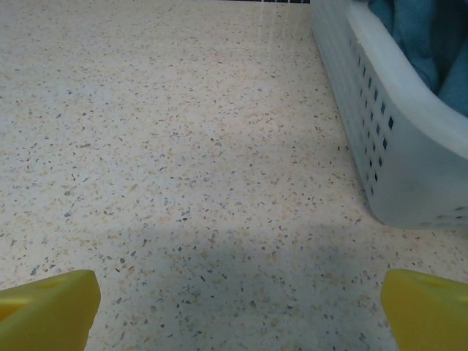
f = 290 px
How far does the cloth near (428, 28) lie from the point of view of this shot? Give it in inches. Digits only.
4.5

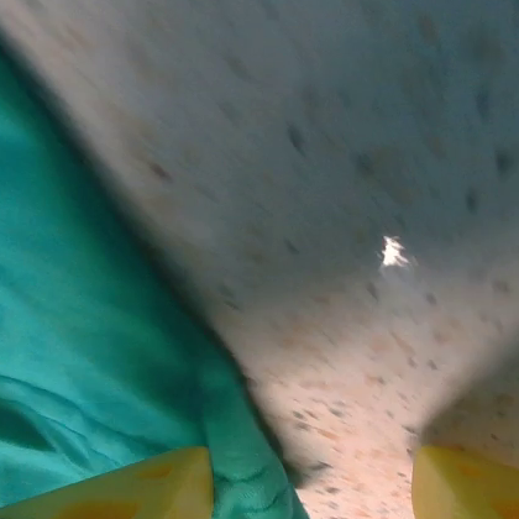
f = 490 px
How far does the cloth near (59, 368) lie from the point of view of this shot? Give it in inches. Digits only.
4.0

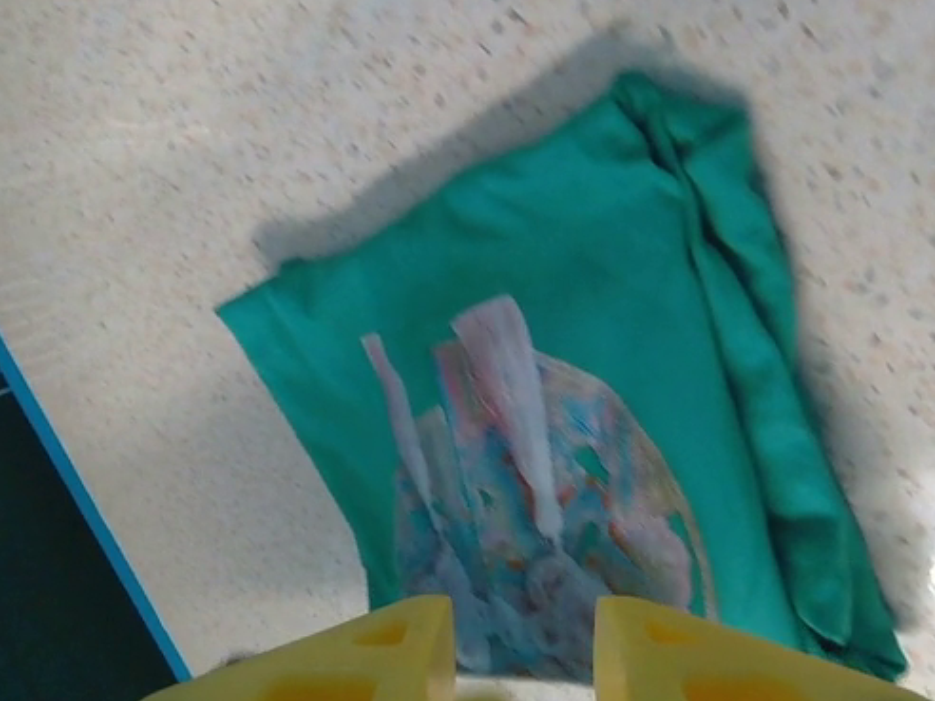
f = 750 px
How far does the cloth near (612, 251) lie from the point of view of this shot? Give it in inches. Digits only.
7.7

